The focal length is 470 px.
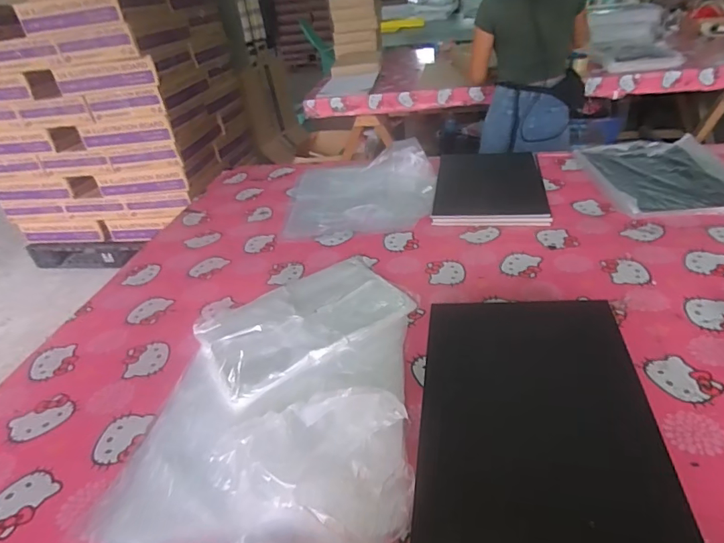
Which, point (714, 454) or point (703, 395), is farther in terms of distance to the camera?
point (703, 395)

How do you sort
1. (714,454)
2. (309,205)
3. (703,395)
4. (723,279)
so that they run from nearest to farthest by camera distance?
(714,454) → (703,395) → (723,279) → (309,205)

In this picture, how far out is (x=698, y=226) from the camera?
91.2 cm

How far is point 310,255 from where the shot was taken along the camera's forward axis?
1012mm

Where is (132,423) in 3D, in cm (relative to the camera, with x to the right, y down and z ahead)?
(-32.5, 21.5, 67.9)

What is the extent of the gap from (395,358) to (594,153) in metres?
0.918

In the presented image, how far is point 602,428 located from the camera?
475 mm

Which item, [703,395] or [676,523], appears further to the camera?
[703,395]

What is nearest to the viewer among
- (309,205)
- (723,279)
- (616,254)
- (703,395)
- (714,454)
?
(714,454)

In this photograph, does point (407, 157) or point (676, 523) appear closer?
point (676, 523)

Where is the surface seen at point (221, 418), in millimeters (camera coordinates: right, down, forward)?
(-189, 199, 642)

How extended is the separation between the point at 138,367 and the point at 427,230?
0.626 metres

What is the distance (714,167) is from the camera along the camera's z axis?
110.5 cm

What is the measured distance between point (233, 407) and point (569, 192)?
0.911 metres

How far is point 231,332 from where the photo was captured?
0.791 metres

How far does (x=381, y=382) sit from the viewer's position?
0.653 meters

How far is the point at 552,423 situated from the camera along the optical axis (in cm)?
49.2

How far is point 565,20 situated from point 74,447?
2026mm

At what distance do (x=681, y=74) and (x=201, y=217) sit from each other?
2.184 metres

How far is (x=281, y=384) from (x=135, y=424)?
212 mm

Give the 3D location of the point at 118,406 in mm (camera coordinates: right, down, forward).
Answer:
(-360, 201, 713)

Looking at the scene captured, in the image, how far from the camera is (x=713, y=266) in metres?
0.802

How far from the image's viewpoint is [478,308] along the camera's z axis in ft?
2.197
